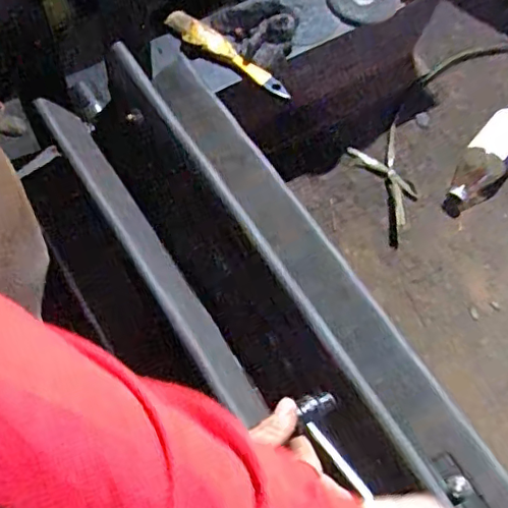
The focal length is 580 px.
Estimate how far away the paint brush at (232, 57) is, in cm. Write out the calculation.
Edge pixels: (164, 21), (290, 95)
Real size parallel to the image plane ≈ 16.9 cm
Size in pixels = √((290 - 164)² + (95 - 21)²) = 146 px
Depth = focal length · real size / size in pixels = 580 · 16.9 / 146 = 67.1 cm
